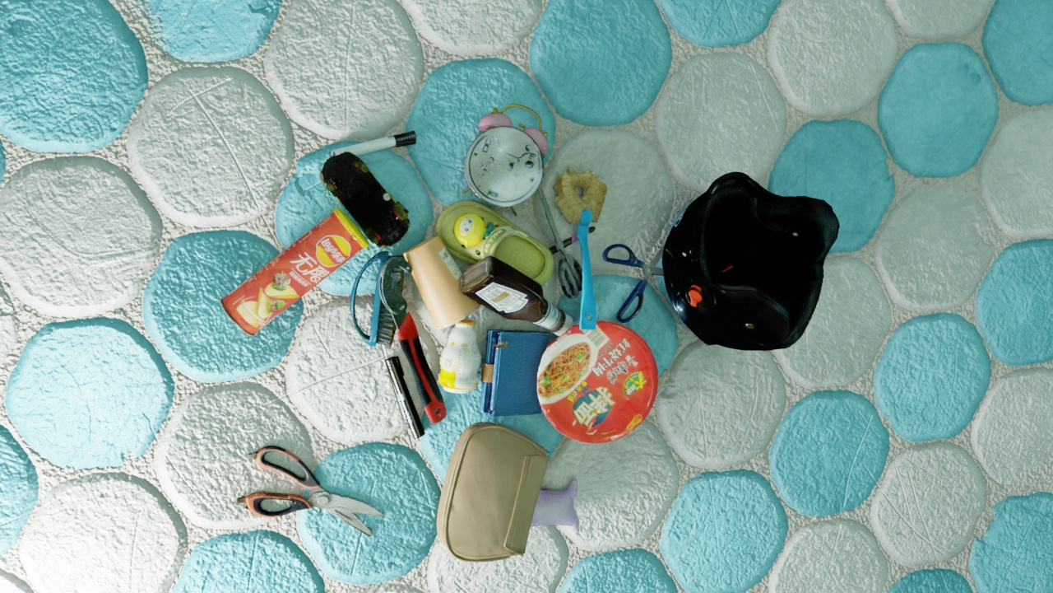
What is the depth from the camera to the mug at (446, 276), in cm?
111.7
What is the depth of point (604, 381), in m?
1.149
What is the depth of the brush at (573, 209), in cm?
114.7
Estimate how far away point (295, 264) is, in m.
1.050
